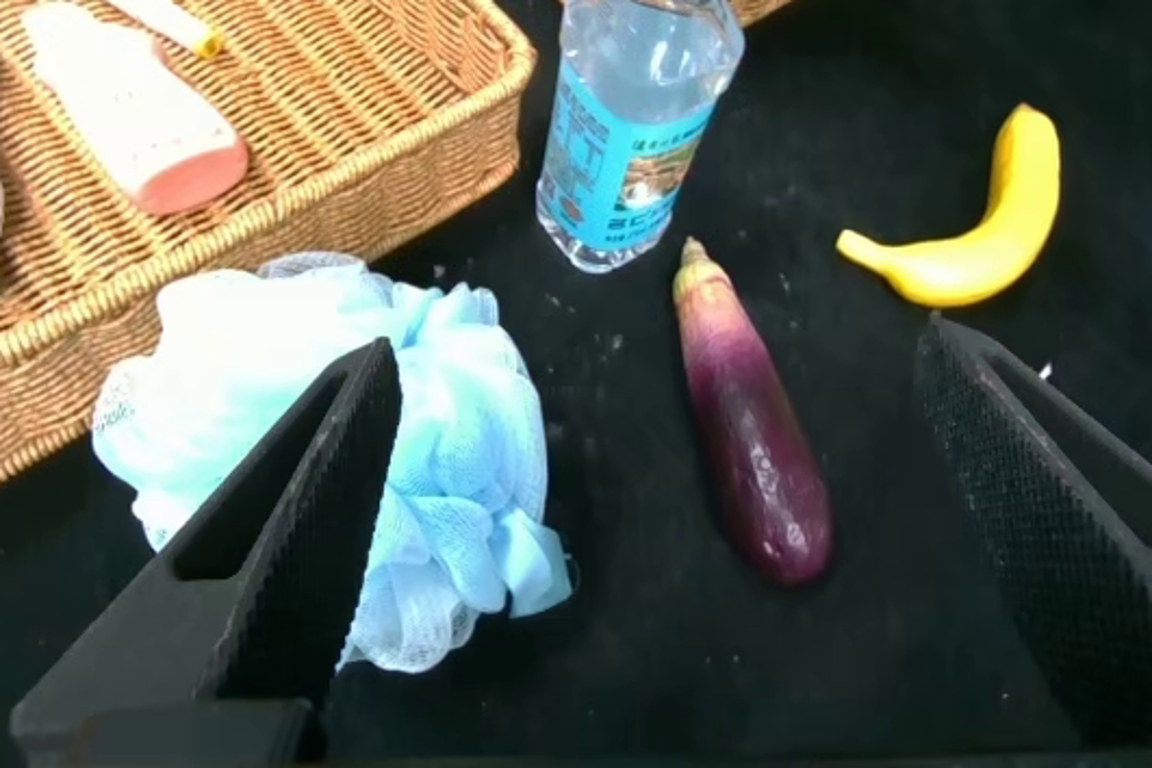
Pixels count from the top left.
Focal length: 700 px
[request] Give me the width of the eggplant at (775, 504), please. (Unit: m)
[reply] 0.040
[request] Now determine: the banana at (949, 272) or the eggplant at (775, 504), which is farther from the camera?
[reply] banana
